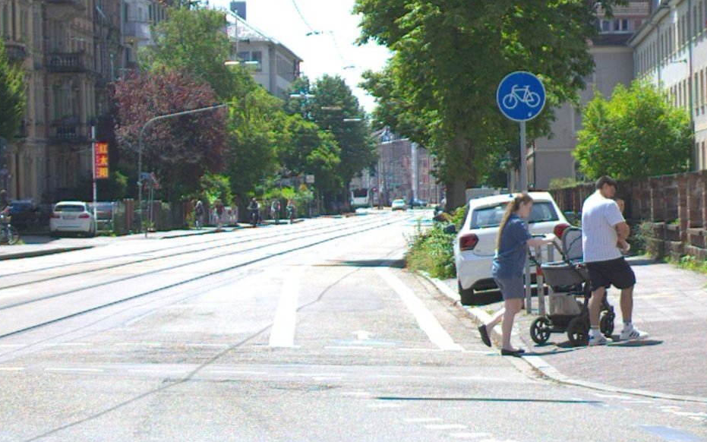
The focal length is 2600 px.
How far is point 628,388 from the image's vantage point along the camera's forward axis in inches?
832

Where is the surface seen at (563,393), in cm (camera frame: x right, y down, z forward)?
(166, 135, 2045)

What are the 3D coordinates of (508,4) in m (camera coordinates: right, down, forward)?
(3.05, -4.24, 51.33)

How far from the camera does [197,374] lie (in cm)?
2207

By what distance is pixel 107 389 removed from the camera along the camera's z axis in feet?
65.8

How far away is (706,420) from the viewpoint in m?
17.9

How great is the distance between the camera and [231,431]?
55.0 ft

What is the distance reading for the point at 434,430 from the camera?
16.8 m

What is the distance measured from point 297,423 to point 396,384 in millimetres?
4027

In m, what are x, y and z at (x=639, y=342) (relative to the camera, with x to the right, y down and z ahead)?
(2.87, 1.21, 26.04)

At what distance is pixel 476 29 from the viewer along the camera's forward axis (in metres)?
52.7

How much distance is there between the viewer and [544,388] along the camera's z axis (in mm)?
21091

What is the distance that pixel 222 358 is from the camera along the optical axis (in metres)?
24.2
